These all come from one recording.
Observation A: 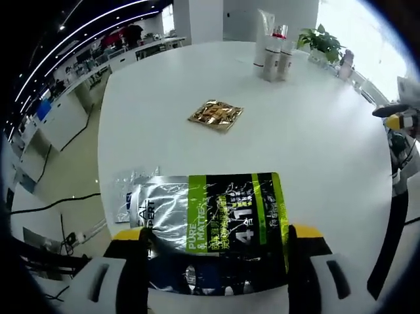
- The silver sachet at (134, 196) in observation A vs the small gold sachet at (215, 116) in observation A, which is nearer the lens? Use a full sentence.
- The silver sachet at (134, 196) in observation A and the small gold sachet at (215, 116) in observation A differ in depth, and the closer of them is the silver sachet.
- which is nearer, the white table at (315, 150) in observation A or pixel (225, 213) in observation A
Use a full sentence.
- When the white table at (315, 150) in observation A and pixel (225, 213) in observation A are compared by distance to the camera, the closer is pixel (225, 213) in observation A.
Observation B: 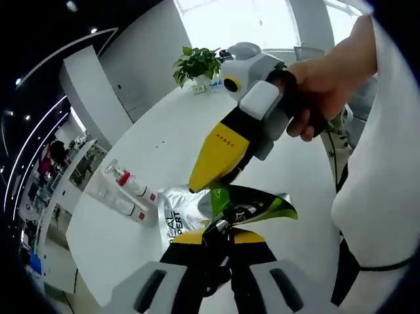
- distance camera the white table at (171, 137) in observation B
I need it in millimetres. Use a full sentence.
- The distance from the camera to the white table at (171, 137) in observation B is 561 millimeters.
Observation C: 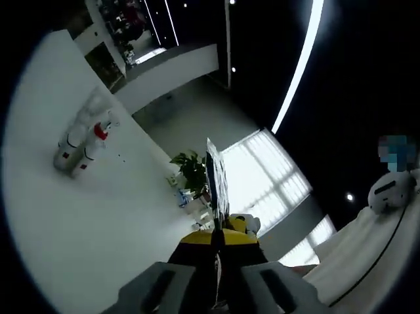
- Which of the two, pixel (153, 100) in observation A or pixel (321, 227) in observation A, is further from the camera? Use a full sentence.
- Given pixel (153, 100) in observation A and pixel (321, 227) in observation A, the farther one from the lens is pixel (153, 100) in observation A.
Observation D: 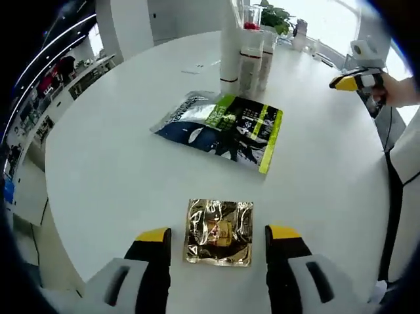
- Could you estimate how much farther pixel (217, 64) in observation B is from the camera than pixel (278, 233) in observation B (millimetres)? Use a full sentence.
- Measured from the camera, pixel (217, 64) in observation B sits behind pixel (278, 233) in observation B by 542 millimeters.
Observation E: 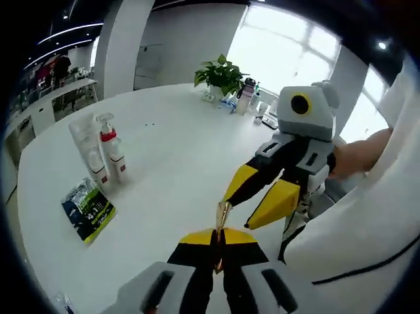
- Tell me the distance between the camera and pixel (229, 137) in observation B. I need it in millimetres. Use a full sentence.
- Along the camera's viewing axis, pixel (229, 137) in observation B is 86 millimeters out.
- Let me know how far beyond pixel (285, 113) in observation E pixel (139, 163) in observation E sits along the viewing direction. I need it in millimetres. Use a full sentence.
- The camera's distance to pixel (139, 163) in observation E is greater than its distance to pixel (285, 113) in observation E by 202 millimeters.
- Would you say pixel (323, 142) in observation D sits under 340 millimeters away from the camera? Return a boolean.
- true
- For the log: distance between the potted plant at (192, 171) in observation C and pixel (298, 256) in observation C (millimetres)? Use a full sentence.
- The segment joining the potted plant at (192, 171) in observation C and pixel (298, 256) in observation C has a length of 2622 millimeters.
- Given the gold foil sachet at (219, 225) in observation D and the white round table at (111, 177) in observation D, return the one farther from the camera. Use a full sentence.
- Seen from the camera, of the gold foil sachet at (219, 225) in observation D and the white round table at (111, 177) in observation D the further one is the white round table.
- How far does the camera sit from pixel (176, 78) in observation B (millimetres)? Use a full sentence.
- The z-distance from the camera to pixel (176, 78) in observation B is 857 millimeters.
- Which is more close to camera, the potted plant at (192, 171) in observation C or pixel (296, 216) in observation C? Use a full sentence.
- Looking at the potted plant at (192, 171) in observation C and pixel (296, 216) in observation C, what sits nearer the lens is the potted plant at (192, 171) in observation C.
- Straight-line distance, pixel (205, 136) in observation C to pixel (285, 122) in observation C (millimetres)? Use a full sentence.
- The straight-line distance between pixel (205, 136) in observation C and pixel (285, 122) in observation C is 1667 millimeters.
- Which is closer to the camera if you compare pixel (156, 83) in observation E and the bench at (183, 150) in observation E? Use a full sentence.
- Weighing pixel (156, 83) in observation E against the bench at (183, 150) in observation E for camera distance, the nearer is the bench at (183, 150) in observation E.
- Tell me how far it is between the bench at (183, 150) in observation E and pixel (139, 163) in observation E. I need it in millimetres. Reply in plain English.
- Straight-line distance, the bench at (183, 150) in observation E to pixel (139, 163) in observation E: 152 millimeters.
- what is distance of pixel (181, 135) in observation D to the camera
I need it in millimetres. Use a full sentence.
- As far as I can tell, pixel (181, 135) in observation D is 165 millimeters from the camera.
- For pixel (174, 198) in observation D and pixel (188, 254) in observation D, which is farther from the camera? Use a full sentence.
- Comparing pixel (174, 198) in observation D with pixel (188, 254) in observation D, the object at greater depth is pixel (174, 198) in observation D.
